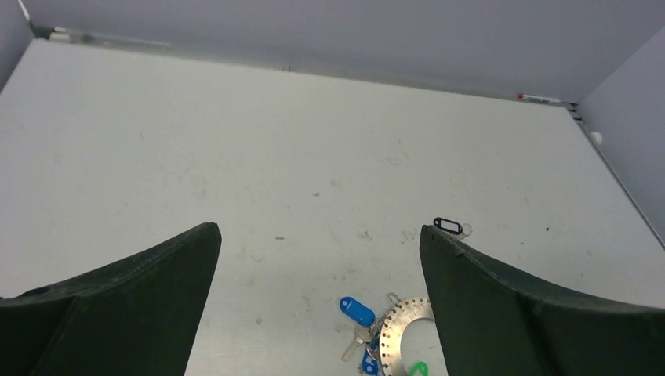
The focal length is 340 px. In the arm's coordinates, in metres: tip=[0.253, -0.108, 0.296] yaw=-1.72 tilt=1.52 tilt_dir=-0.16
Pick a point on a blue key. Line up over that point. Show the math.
Blue key: at (352, 307)
Where the gripper would land: (264, 354)
Gap right in the image ≈ 0.102 m
Gap up in the image ≈ 0.060 m
Image right, in the arm's axes = (cos(yaw), sin(yaw)) = (cos(-1.72), sin(-1.72)) = (-0.149, -0.989)
Image up, in the arm's axes = (-sin(yaw), cos(yaw)) = (0.989, -0.149)
Move = gap right × image right + gap up × image up = 0.102 × (-0.149, -0.989) + 0.060 × (0.989, -0.149) = (0.044, -0.110) m
Goal = tip + move = (0.253, -0.108) + (0.044, -0.110) = (0.297, -0.218) m
Length of the move = √(0.044² + (-0.110)²) = 0.118 m
Lined up before the move (within 0.02 m)? 0.118 ≥ 0.02, so no
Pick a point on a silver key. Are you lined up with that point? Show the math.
Silver key: at (363, 336)
Where the gripper would land: (264, 354)
Gap right in the image ≈ 0.116 m
Gap up in the image ≈ 0.027 m
Image right, in the arm's axes = (cos(yaw), sin(yaw)) = (cos(-1.72), sin(-1.72)) = (-0.149, -0.989)
Image up, in the arm's axes = (-sin(yaw), cos(yaw)) = (0.989, -0.149)
Move = gap right × image right + gap up × image up = 0.116 × (-0.149, -0.989) + 0.027 × (0.989, -0.149) = (0.009, -0.119) m
Goal = tip + move = (0.253, -0.108) + (0.009, -0.119) = (0.262, -0.227) m
Length of the move = √(0.009² + (-0.119)²) = 0.119 m
Lined up (within 0.02 m)? 0.119 ≥ 0.02, so no
